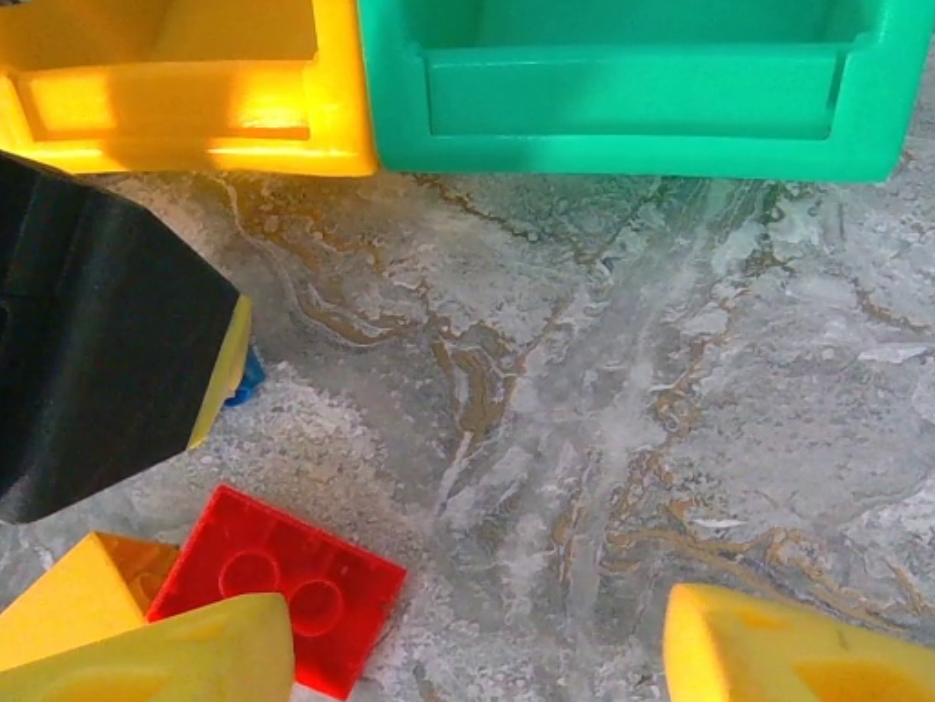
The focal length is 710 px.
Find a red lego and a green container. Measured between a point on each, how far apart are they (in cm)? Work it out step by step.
Red lego: pixel (246, 546), depth: about 15.9 cm
Green container: pixel (544, 93), depth: about 16.5 cm
Difference across the image: about 12.3 cm
Depth difference = 16.5 - 15.9 = 0.6 cm
Distance = sqrt(difference across the image^2 + depth difference^2) = sqrt(12.3^2 + 0.6^2) = 12.3 cm
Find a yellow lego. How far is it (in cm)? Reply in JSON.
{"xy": [93, 598], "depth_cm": 15.6}
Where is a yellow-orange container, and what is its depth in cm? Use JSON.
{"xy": [195, 44], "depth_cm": 25.1}
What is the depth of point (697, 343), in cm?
17.8
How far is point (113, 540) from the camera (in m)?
0.166
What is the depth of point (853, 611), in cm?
15.0
